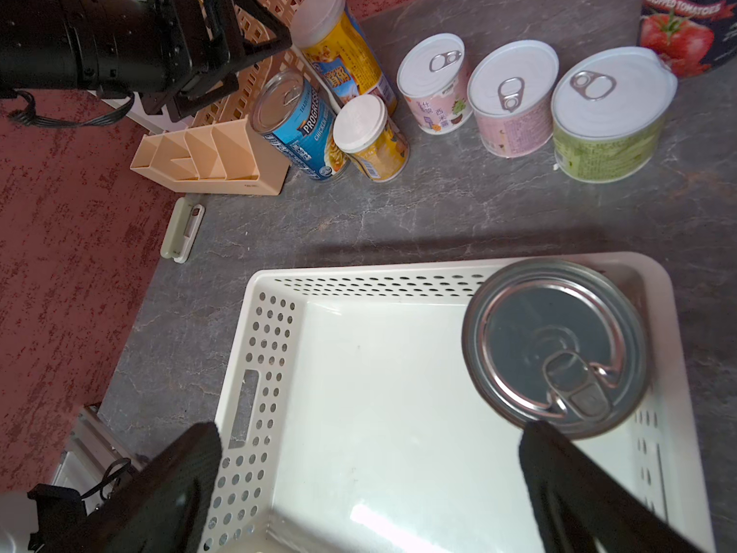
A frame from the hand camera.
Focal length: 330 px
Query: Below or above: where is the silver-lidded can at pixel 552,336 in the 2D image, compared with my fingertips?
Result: above
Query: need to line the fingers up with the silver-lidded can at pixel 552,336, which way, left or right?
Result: right
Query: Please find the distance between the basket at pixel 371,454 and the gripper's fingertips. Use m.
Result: 0.246 m
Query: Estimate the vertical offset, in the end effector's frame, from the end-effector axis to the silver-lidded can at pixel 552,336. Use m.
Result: down: 0.024 m
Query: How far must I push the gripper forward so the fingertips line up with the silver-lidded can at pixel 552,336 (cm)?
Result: 7.5 cm
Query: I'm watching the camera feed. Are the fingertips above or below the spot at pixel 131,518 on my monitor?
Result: above
